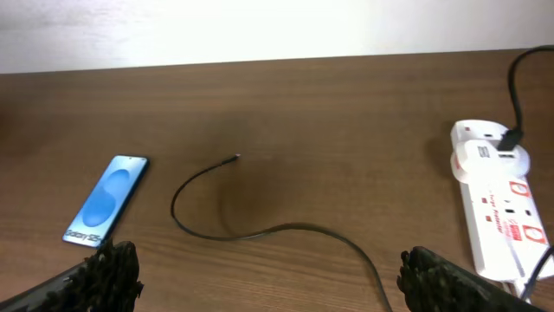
1. Were the wrist camera rolled upside down about its lens axis, would the white adapter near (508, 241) show up to the left or right of the phone?
Left
2. If a sideways scanning beam hits the phone after the white adapter, is it travelling toward the right or left?
Left
